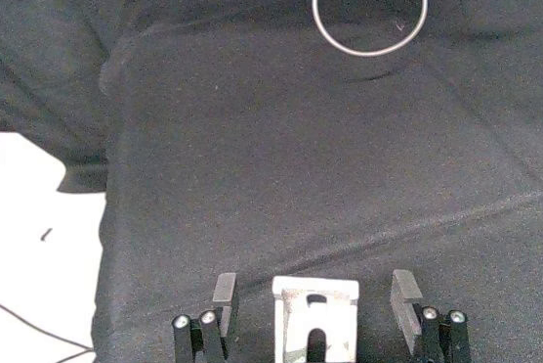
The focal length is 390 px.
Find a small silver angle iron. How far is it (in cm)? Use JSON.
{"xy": [313, 313], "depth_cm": 18.1}
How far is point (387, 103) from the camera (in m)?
0.278
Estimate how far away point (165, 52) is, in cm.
33.9
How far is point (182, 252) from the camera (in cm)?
21.9
